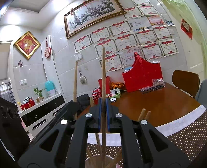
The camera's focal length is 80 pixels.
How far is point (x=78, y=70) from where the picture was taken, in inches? 44.5in.
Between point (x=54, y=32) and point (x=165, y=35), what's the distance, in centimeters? 183.9cm.
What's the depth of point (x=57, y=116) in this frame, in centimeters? 9.4cm.
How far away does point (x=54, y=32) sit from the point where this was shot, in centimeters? 113.8cm.
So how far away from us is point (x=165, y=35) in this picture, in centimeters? 69.2cm.
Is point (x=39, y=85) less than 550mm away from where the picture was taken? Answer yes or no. No.
